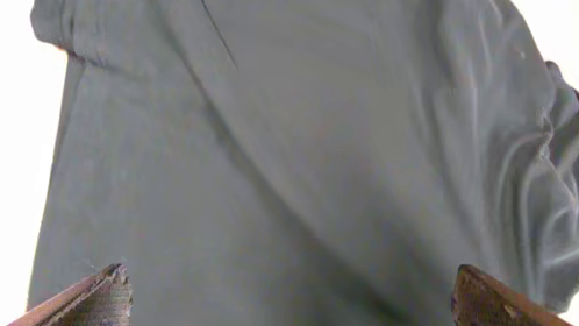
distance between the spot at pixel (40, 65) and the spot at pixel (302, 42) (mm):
196
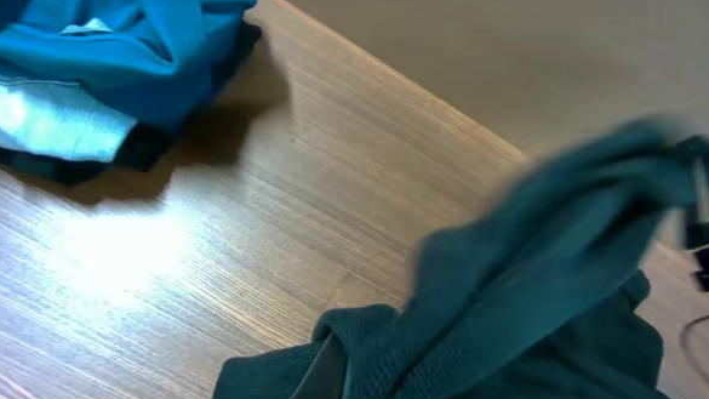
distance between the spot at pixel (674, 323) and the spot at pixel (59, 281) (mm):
696
